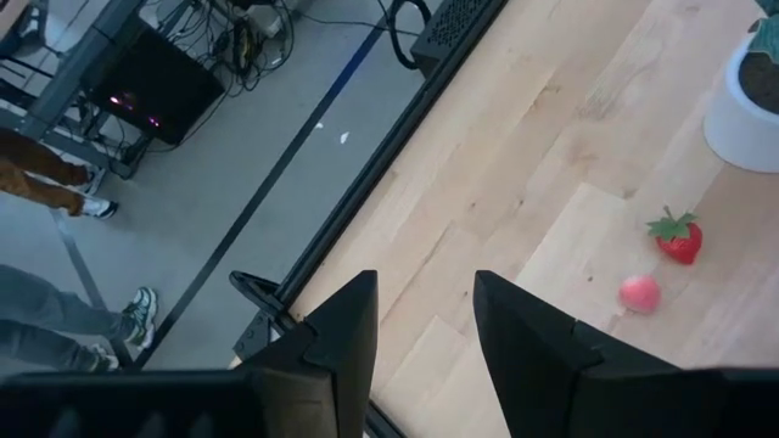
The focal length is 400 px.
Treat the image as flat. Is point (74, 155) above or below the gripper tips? Above
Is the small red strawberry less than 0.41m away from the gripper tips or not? Yes
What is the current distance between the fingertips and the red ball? 0.290m
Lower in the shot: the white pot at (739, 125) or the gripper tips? The gripper tips
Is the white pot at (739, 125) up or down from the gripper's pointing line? Up
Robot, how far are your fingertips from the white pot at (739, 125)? 0.345m
